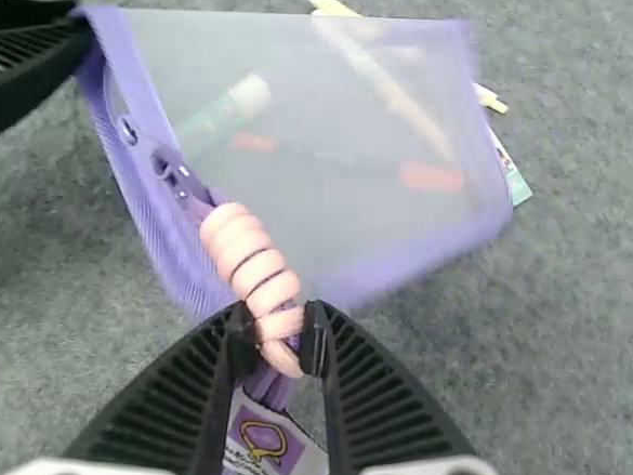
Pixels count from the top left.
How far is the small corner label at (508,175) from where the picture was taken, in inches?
11.6 in.
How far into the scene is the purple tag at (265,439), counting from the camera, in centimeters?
14.2 cm.
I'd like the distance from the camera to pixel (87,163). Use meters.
0.264 m.
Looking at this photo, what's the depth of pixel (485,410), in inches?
10.7 in.
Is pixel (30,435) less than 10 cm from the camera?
No.
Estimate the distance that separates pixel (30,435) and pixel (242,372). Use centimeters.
17.3 cm.
